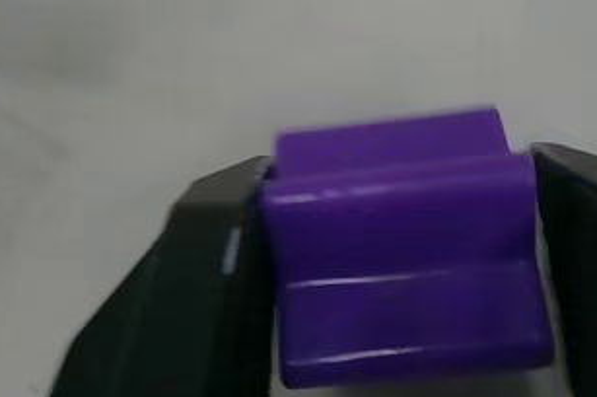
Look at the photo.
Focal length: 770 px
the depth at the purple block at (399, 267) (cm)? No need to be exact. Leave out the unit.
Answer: 9
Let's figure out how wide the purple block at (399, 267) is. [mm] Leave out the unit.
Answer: 30
